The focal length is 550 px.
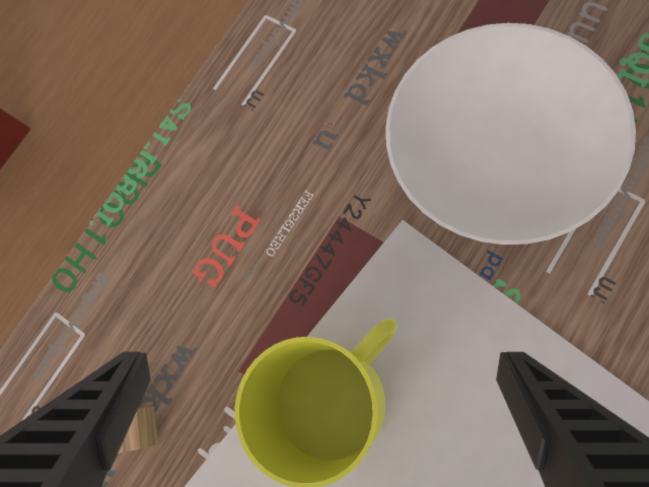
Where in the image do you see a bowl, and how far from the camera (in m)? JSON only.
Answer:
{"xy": [510, 133], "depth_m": 0.470}

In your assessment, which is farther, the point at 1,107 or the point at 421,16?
the point at 1,107

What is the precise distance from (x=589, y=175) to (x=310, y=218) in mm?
230

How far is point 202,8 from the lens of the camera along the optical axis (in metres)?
1.680

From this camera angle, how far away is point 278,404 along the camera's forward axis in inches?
17.42

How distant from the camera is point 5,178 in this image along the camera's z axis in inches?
64.65

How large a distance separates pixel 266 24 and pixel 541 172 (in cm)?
29.6

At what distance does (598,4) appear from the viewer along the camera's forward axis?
1.608ft

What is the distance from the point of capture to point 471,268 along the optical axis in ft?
1.482

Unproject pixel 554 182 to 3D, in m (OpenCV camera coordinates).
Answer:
(0.189, -0.051, 0.452)

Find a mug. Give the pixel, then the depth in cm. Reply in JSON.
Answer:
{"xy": [312, 408], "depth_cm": 43.8}

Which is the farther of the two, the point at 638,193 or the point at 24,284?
the point at 24,284

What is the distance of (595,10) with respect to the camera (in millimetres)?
489

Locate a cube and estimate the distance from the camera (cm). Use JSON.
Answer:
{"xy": [141, 431], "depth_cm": 43.5}

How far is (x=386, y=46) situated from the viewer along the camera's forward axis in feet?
1.683

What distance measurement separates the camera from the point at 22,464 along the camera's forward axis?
11.7 cm

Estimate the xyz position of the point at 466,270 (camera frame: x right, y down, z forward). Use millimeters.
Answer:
(117, 22, 449)

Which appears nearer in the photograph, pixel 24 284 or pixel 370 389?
pixel 370 389

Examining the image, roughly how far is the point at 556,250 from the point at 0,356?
1.622 ft

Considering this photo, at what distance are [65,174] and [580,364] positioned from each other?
1.559 metres
